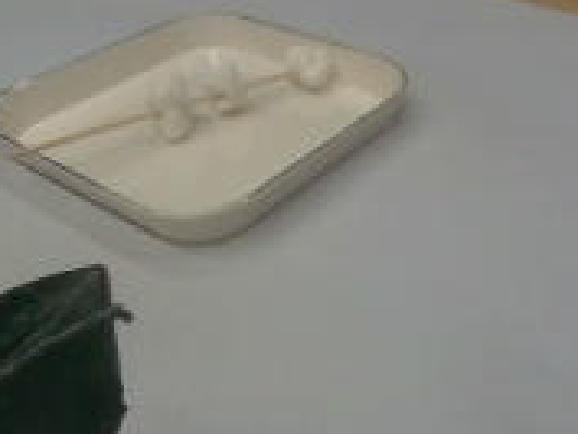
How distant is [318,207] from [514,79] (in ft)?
0.48

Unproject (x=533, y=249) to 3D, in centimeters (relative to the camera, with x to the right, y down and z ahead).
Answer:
(9.0, 1.2, 25.2)

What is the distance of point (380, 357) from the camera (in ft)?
0.72

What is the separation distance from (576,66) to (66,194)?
260 millimetres

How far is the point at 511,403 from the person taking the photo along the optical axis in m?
0.20

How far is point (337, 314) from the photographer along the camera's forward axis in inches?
9.29

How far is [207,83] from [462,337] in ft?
0.69

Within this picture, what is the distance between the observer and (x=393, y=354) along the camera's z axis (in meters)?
0.22

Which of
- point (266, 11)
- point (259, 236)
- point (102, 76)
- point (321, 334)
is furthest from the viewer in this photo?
point (266, 11)

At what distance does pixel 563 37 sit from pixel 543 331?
0.24 metres

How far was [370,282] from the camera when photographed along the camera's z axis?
247 millimetres

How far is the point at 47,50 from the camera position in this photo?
1.404 feet

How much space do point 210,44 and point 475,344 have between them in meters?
0.25

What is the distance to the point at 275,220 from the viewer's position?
0.28m

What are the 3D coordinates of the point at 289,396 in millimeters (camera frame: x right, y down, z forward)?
(1, 53, 211)

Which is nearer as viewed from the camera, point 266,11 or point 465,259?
point 465,259

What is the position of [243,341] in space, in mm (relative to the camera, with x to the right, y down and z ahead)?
(-14, 40, 231)

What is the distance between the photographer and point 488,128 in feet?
1.06

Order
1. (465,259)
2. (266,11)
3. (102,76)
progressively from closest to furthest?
1. (465,259)
2. (102,76)
3. (266,11)

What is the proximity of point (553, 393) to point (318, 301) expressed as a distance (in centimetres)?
8.3

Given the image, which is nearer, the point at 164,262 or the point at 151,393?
the point at 151,393

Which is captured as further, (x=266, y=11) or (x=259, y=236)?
(x=266, y=11)

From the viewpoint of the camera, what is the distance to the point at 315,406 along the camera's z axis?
20.7 cm
